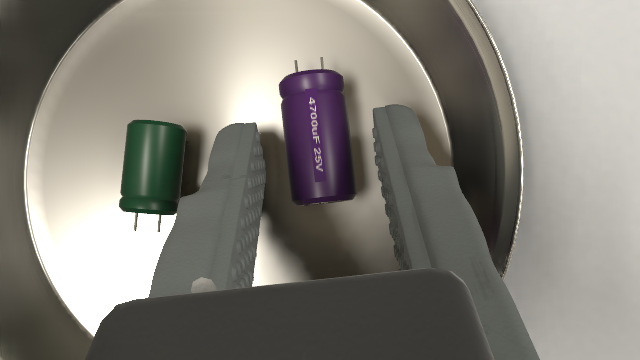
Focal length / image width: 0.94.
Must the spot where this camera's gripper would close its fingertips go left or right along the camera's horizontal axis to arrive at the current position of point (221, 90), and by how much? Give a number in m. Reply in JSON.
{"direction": "left", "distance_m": 0.029}

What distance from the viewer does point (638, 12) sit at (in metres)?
0.19

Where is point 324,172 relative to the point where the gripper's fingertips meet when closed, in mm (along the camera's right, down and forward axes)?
(2, 9, -13)

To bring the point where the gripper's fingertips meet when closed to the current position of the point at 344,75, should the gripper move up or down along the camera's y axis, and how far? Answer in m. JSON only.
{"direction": "up", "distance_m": 0.020}

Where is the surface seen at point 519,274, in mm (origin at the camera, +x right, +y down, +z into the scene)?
(60, 29, 183)

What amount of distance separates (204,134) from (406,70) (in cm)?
6.2

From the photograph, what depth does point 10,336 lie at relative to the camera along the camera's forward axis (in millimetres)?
156

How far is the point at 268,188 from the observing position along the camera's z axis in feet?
0.58

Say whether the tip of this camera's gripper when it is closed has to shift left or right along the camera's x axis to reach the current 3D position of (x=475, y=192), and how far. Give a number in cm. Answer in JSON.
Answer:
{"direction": "right", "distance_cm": 4.2}

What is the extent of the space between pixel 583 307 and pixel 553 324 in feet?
0.03

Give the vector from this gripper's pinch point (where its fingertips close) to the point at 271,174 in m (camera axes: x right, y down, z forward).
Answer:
(-0.014, 0.009, 0.008)

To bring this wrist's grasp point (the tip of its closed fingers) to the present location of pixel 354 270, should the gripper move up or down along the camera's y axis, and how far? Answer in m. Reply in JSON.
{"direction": "down", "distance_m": 0.037}

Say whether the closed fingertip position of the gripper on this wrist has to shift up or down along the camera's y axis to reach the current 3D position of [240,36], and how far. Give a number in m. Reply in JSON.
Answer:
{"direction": "up", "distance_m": 0.032}

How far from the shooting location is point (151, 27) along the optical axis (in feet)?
0.59

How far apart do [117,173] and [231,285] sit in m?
0.09

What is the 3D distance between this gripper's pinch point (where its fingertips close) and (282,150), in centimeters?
1.3

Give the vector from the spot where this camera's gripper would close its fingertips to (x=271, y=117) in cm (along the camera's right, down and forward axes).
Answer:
(-1.4, -0.8, 0.9)

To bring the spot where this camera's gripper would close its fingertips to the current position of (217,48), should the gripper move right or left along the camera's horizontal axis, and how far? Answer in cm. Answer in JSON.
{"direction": "left", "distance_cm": 3.0}

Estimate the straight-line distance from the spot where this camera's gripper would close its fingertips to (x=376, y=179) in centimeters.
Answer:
2.1

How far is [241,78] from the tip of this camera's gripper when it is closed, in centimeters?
3.2
